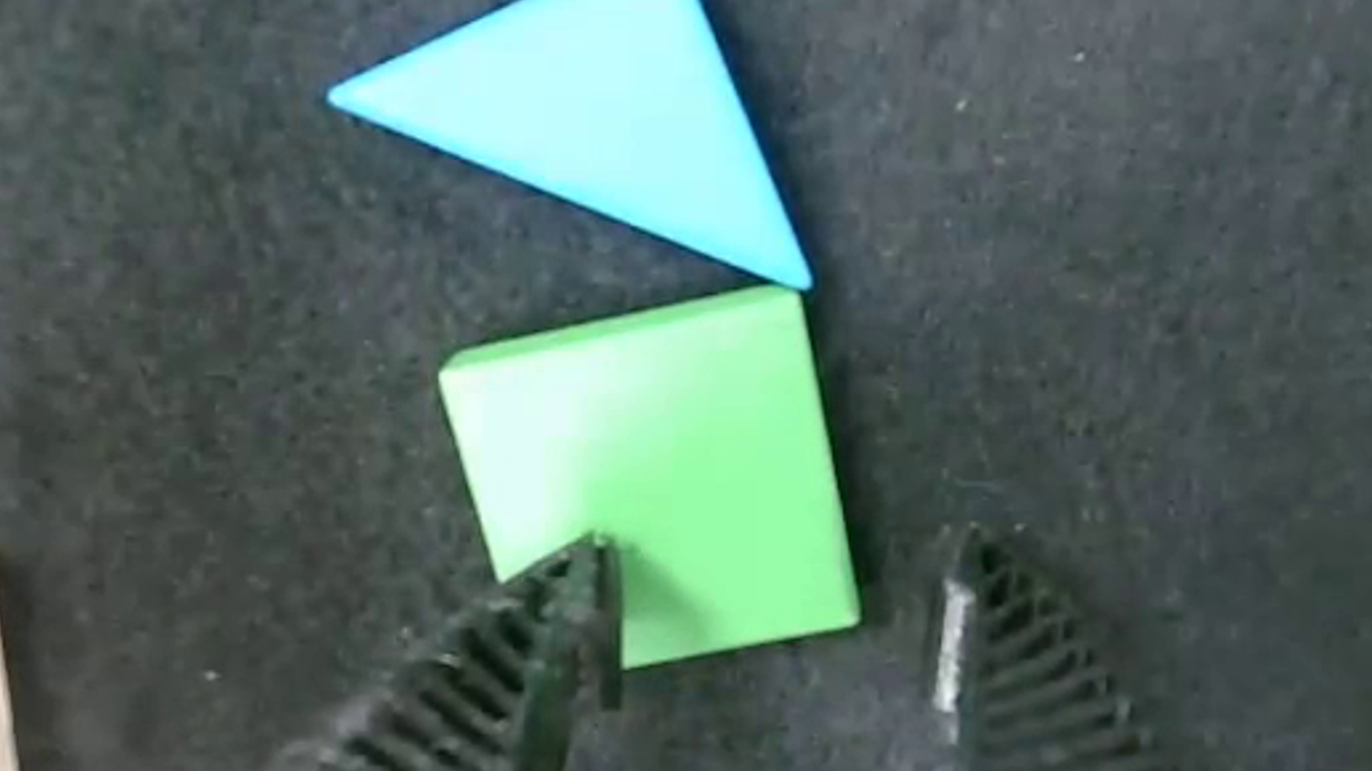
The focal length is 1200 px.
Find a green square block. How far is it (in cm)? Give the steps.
Position in the image: (666, 429)
Endpoints: (481, 521), (828, 452)
Apparent span = sqrt((828 - 481)^2 + (521 - 452)^2) = 354 px
Real span: about 3.5 cm
Depth = focal length * real span / apparent span = 1200 * 3.5 / 354 = 11.9 cm
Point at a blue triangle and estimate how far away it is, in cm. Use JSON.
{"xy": [588, 91], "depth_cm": 10.9}
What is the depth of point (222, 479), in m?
0.128
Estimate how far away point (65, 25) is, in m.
0.117
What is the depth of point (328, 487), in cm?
12.8
